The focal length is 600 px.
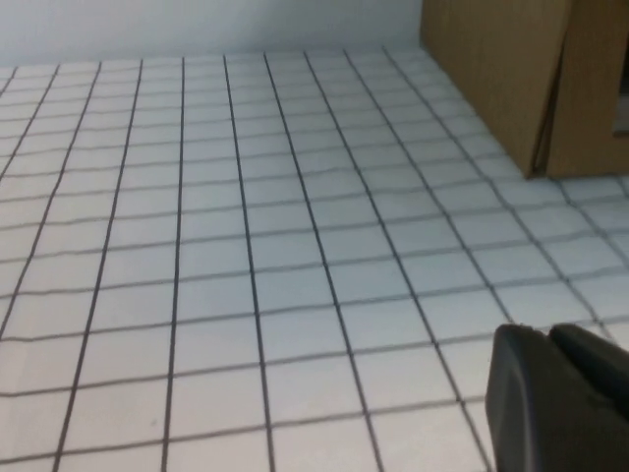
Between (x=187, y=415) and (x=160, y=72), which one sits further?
(x=160, y=72)

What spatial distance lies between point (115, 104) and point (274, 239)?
345 millimetres

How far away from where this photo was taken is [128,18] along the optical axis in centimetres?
75.7

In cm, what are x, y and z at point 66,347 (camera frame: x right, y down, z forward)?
(-15.1, 6.4, 36.5)

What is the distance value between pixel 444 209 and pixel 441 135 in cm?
13.2

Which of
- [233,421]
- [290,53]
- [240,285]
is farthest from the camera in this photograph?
[290,53]

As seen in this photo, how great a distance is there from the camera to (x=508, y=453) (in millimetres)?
103

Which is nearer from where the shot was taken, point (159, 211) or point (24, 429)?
point (24, 429)

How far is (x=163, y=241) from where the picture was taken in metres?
0.453

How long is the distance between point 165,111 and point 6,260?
27.6 cm

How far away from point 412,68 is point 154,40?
1.084ft

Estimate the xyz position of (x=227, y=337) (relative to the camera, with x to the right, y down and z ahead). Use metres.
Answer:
(-0.054, 0.059, 0.365)

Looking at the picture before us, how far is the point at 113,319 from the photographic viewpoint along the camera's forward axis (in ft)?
1.259

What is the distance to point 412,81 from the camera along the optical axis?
695 mm

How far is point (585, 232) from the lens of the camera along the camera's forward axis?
17.26 inches

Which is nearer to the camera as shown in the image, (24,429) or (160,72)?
(24,429)

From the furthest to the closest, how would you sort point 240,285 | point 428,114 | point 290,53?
point 290,53
point 428,114
point 240,285

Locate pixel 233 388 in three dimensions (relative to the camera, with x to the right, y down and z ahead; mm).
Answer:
(-46, 81, 331)

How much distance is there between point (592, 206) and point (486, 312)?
0.155 meters

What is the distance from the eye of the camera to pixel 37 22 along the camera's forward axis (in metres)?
0.753

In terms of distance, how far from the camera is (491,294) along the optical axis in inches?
15.31

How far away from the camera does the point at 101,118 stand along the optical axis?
2.149 ft

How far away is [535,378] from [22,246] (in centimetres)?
44.7
